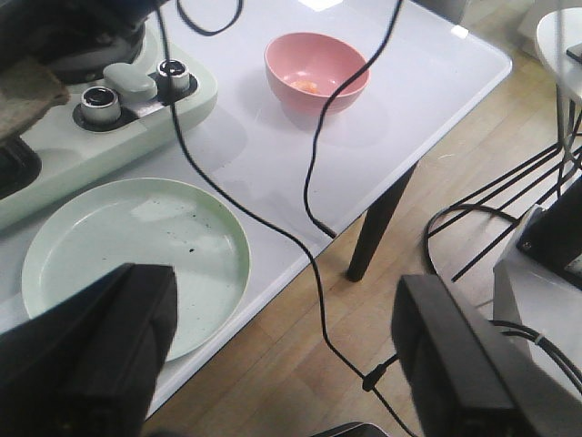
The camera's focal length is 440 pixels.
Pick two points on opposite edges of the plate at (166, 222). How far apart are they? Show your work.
True span ≈ 18.4 cm
Opposite edges: (41, 229), (243, 292)
Apparent span = sqrt((243 - 41)^2 + (292 - 229)^2) = 212 px
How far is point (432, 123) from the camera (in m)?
0.62
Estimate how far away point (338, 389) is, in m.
1.15
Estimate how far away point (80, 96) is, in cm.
44.8
